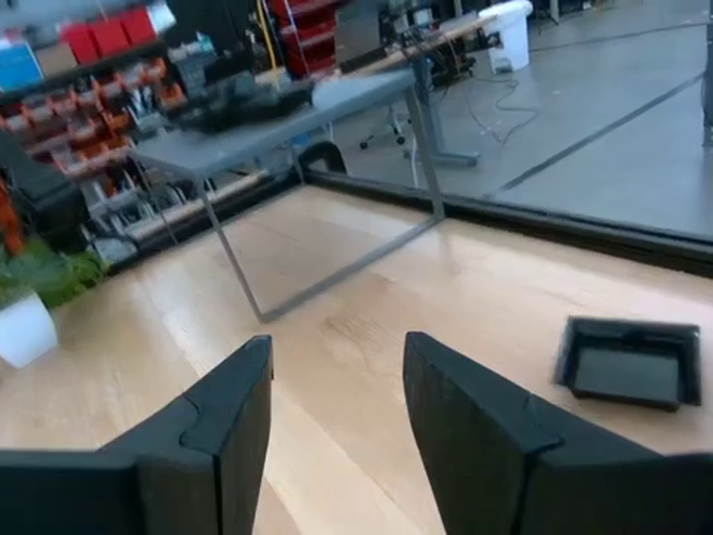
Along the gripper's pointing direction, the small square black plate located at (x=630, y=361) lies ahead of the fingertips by 134 mm.
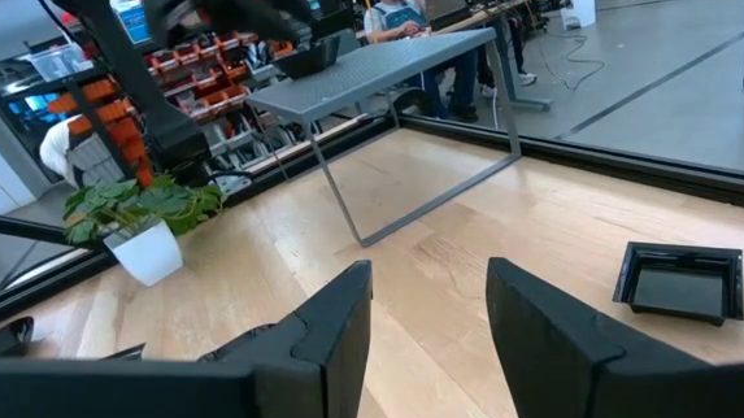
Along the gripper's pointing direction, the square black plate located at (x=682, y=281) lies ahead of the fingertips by 136 mm.
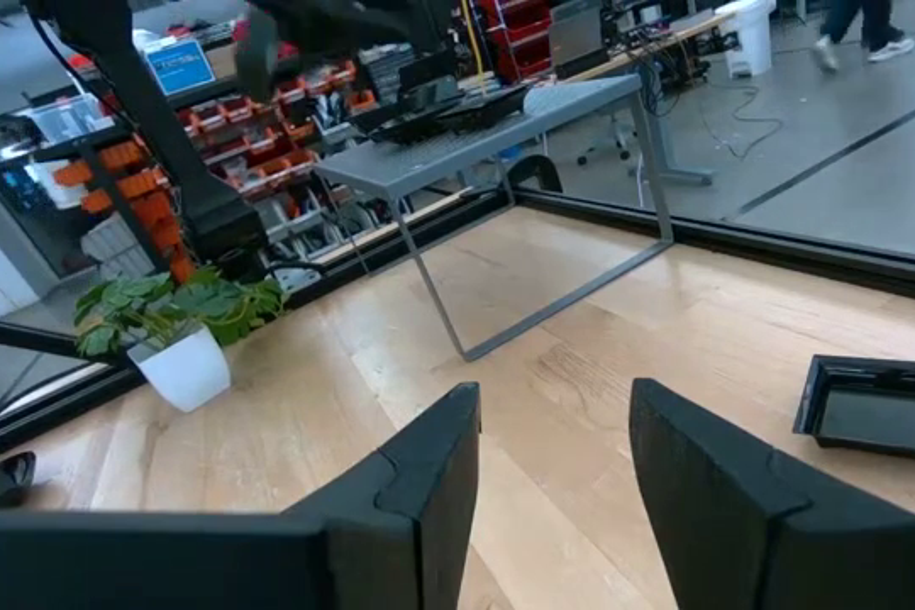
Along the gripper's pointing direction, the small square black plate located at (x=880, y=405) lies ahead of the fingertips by 138 mm.
